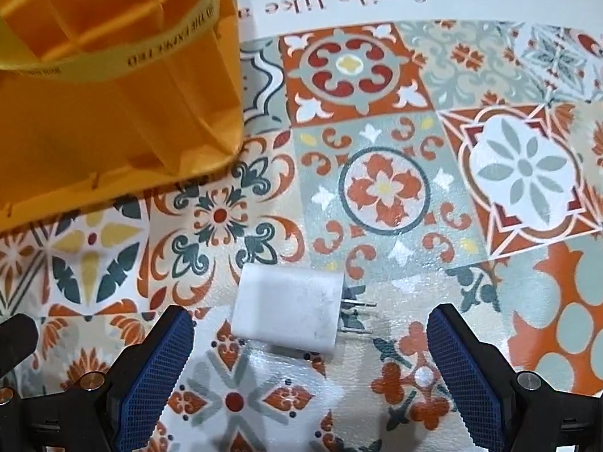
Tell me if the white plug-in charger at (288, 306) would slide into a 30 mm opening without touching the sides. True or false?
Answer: false
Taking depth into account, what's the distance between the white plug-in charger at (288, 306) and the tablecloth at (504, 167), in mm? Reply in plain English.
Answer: Between the white plug-in charger at (288, 306) and the tablecloth at (504, 167), the distance is 149 mm.
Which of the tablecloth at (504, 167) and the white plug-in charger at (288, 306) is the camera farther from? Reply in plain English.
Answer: Of the tablecloth at (504, 167) and the white plug-in charger at (288, 306), the more remote from the camera is the tablecloth.
